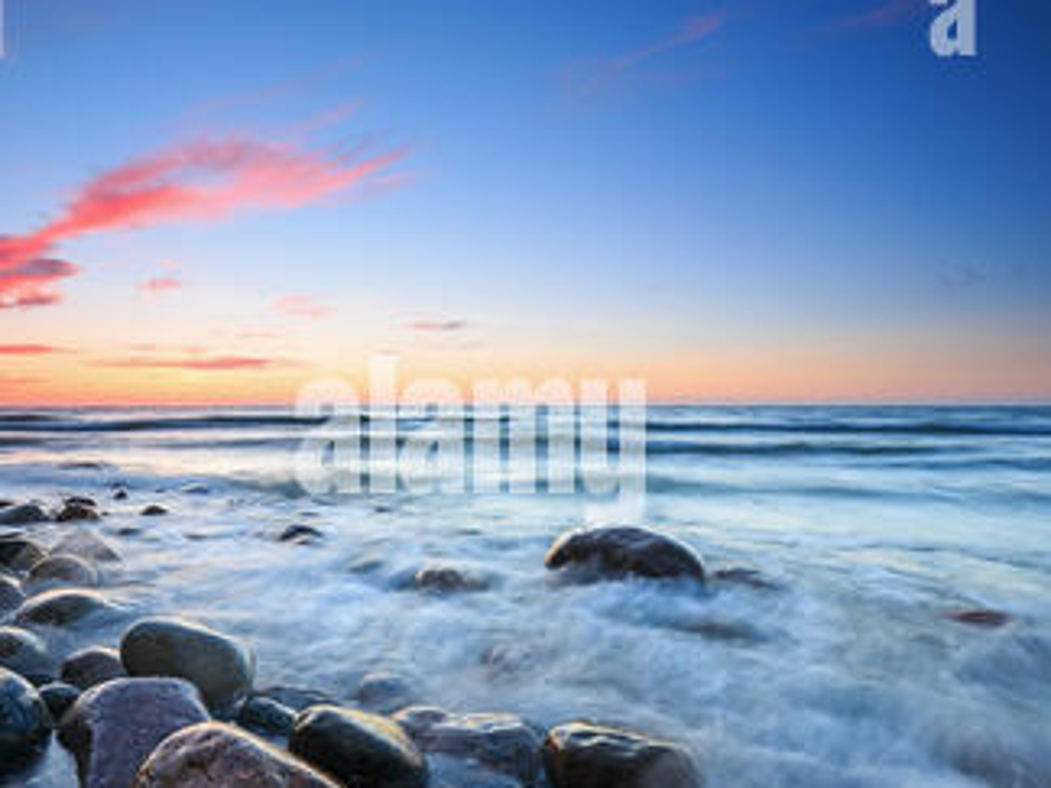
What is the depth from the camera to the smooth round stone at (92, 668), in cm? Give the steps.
Edges: (59, 679), (119, 656)
Real size parallel to the image plane ≈ 28.3 cm
Apparent size = sqrt((119 - 59)^2 + (679 - 656)^2) = 64 px
Focal length ≈ 710 px
Depth = focal length * real size / apparent size = 710 * 28.3 / 64 = 314.0 cm
